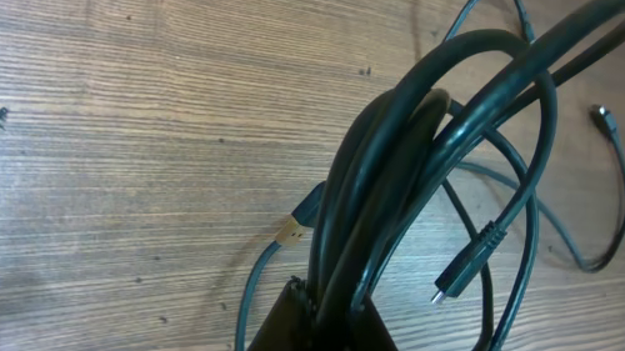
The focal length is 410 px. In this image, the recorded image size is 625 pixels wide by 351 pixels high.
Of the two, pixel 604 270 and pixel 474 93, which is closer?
pixel 474 93

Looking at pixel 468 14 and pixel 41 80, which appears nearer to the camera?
pixel 41 80

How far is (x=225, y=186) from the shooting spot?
25.6 cm

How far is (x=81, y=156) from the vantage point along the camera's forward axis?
0.737 ft

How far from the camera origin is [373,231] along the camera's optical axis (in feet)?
0.266

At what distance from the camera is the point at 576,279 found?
1.302 ft

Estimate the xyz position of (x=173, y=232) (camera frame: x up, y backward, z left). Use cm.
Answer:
(-3.3, -24.1, 8.1)

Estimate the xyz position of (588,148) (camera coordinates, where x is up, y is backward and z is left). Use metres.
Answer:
(0.030, -0.425, -0.300)

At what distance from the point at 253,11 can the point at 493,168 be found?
245 mm

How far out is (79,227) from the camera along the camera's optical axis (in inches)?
8.72

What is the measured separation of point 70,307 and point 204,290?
68 millimetres

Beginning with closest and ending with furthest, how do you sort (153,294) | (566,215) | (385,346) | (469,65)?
(385,346), (153,294), (469,65), (566,215)

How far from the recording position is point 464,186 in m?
0.342

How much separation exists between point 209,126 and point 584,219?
0.389 metres

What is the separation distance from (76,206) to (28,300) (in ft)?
0.165

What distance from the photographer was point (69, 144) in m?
0.222

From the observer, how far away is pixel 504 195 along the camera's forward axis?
1.190 ft

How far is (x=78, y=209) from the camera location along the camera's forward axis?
22.2cm

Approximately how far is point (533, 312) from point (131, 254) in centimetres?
34.0

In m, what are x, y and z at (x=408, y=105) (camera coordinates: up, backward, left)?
(0.015, -0.086, -0.021)

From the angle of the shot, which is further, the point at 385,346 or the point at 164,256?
the point at 164,256

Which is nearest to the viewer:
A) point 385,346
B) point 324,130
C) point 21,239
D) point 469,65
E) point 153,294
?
point 385,346

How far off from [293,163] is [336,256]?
0.195 m
